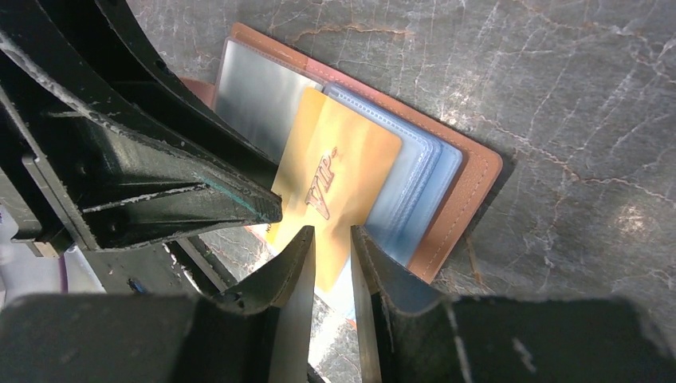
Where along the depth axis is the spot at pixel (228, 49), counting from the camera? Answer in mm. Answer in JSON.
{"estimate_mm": 203}
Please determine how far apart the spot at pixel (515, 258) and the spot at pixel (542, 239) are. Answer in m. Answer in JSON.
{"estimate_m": 0.011}
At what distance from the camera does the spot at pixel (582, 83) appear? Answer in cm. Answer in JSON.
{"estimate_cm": 10.9}
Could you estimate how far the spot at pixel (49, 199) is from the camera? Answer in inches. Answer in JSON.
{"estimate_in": 5.2}
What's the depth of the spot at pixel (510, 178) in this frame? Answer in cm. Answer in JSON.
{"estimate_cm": 12.4}
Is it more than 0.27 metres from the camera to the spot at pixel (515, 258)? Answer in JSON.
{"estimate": false}
